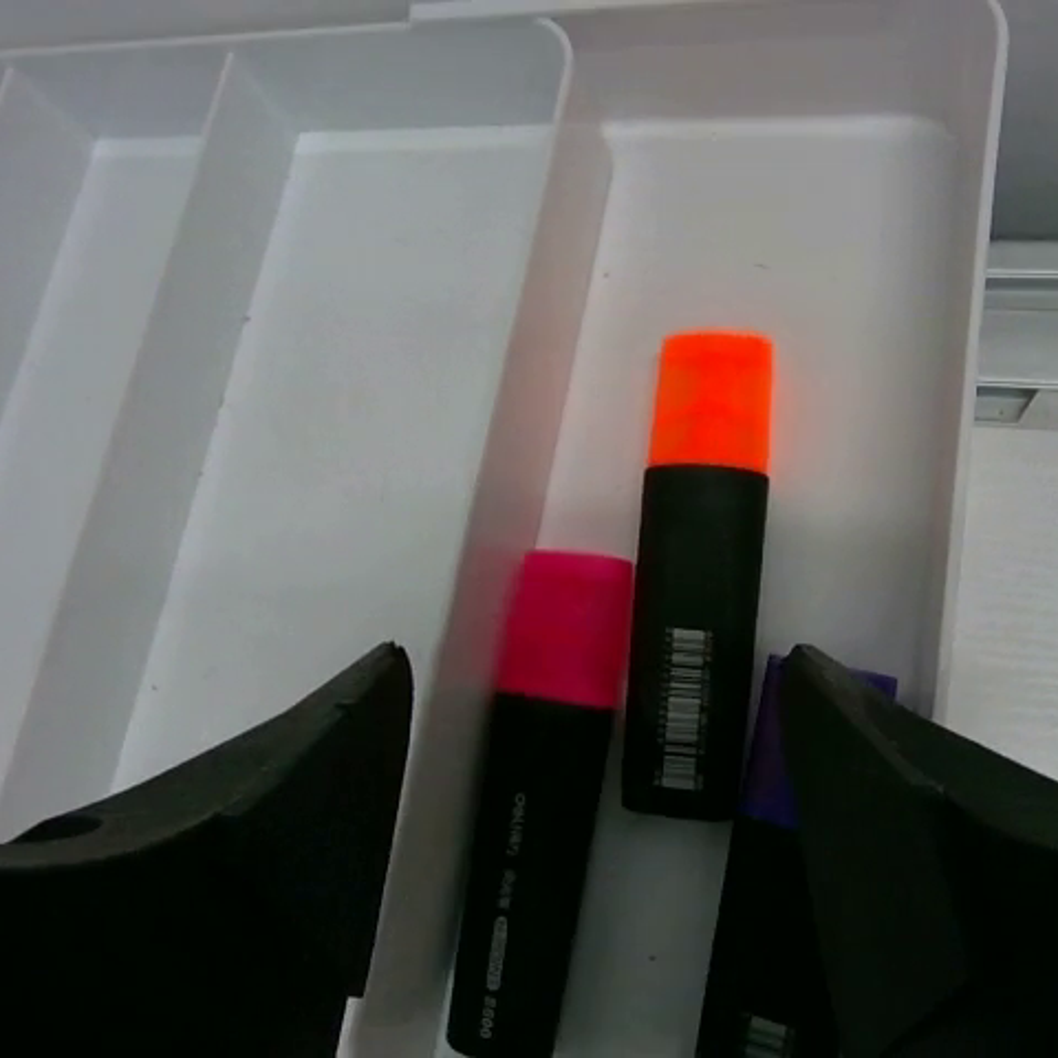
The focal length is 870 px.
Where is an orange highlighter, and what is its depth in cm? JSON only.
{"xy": [706, 479], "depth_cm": 18.2}
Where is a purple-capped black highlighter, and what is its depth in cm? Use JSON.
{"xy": [763, 997], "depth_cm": 15.8}
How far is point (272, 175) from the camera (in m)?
0.248
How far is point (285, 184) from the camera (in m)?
0.252
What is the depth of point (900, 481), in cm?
18.7
